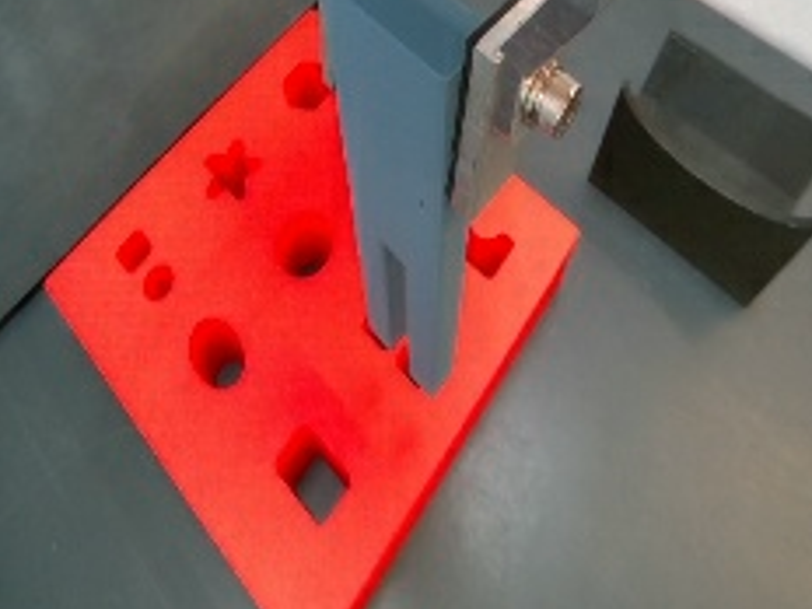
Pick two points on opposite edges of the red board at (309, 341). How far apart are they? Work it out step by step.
Actual span ≈ 23.0 cm
Endpoints: (128, 196), (450, 455)
Span in pixels = √((450 − 128)² + (455 − 196)²) = 413 px
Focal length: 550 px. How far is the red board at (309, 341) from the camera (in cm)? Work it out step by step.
Distance = focal length × actual span / span in pixels = 550 × 23.0 / 413 = 30.6 cm
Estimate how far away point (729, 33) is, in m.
0.442
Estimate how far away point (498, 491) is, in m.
0.315
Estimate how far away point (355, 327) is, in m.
0.306
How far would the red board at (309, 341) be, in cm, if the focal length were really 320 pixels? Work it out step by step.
Distance = focal length × actual span / span in pixels = 320 × 23.0 / 413 = 17.8 cm
